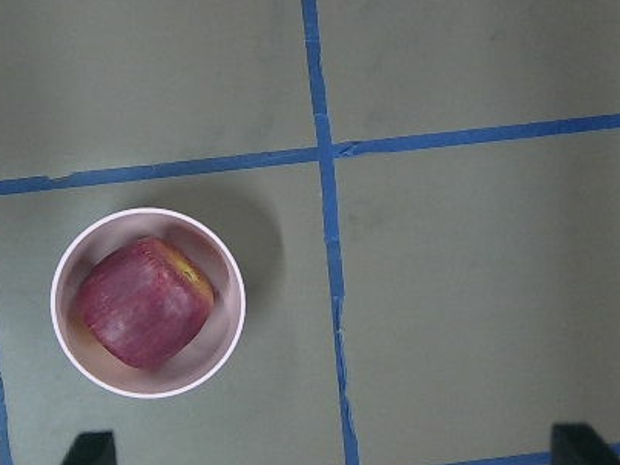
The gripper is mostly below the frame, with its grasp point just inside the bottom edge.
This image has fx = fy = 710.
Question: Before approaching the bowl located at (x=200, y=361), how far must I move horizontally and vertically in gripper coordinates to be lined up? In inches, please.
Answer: It's 2.6 inches left and 3.6 inches down.

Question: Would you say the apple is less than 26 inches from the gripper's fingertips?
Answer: Yes

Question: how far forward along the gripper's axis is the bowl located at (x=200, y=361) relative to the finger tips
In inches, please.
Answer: The bowl located at (x=200, y=361) is 12.2 inches ahead.

